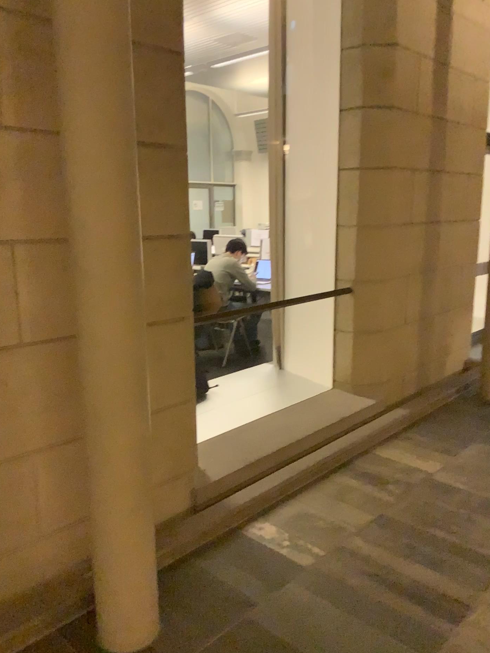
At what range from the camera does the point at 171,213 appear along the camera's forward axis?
97.7 inches

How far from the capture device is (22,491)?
2.18 metres

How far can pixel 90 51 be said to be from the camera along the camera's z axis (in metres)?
1.53

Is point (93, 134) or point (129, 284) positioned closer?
point (93, 134)

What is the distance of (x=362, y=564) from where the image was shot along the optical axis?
2358mm

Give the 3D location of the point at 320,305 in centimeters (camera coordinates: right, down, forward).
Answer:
(60, -17, 437)

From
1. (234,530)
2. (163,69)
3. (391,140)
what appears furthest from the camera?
(391,140)

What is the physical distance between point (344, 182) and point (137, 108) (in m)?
2.00

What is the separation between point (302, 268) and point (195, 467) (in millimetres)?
2058

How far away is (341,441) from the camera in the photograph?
346 centimetres

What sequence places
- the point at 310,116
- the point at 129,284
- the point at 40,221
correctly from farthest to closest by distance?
the point at 310,116 → the point at 40,221 → the point at 129,284

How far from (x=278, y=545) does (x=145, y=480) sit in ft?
3.02

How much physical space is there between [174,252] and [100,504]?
1.14 m

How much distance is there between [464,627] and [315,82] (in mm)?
3519

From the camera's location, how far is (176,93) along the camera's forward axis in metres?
2.40

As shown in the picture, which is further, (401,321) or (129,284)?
(401,321)

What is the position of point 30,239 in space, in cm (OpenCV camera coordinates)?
(-79, -32, 205)

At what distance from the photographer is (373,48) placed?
12.1 feet

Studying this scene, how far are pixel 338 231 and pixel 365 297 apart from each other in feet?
1.67

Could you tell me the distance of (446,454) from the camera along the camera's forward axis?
3399mm

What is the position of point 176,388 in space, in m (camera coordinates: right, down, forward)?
(-0.32, 0.29, 2.63)

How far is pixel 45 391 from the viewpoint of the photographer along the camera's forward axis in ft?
7.21

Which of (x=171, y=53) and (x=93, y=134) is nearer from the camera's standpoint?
(x=93, y=134)
